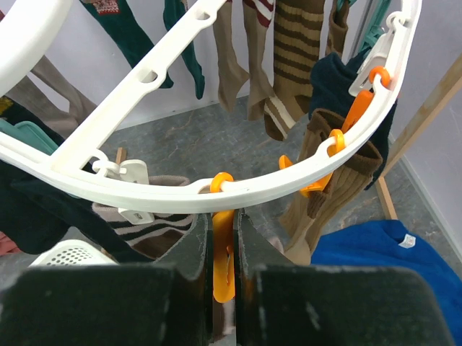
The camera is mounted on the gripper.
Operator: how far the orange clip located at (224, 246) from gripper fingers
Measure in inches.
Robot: 1.1 in.
